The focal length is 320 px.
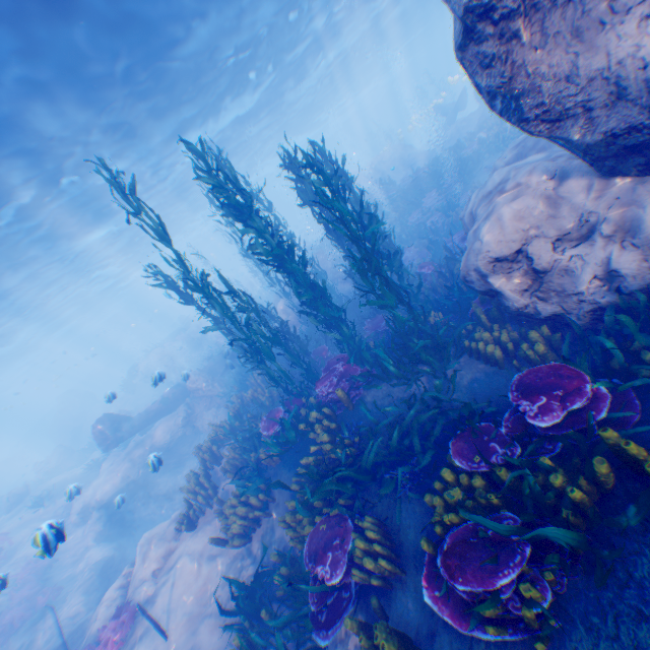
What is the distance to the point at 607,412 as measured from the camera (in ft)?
12.9

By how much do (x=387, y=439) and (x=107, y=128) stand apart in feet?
54.8

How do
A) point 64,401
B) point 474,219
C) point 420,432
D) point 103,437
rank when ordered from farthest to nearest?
point 64,401 > point 103,437 > point 474,219 > point 420,432

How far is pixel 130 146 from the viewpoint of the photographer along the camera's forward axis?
16500mm

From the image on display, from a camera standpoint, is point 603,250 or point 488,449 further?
point 603,250

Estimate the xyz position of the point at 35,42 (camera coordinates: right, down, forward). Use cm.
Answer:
(-763, -745, 855)

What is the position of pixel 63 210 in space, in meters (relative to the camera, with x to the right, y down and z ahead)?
(-13.88, -6.06, 17.25)

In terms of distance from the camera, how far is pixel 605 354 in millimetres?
5039

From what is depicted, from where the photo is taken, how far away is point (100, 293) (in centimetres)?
4259

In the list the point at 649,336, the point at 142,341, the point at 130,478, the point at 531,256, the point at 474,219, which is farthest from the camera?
the point at 142,341

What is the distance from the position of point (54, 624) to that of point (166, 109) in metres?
20.5

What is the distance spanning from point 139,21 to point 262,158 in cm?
3466

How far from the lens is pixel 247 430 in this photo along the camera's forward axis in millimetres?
10367

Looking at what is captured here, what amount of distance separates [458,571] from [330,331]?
21.0 feet

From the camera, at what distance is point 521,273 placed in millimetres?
5816

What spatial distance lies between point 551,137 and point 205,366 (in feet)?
66.9

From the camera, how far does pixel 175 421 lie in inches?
680

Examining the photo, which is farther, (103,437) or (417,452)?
(103,437)

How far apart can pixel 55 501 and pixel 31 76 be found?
2246 centimetres

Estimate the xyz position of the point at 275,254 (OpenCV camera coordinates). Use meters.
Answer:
(-1.17, -1.67, 7.70)

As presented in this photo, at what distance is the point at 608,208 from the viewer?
4.91 meters

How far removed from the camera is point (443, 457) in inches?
226

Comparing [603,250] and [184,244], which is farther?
[184,244]
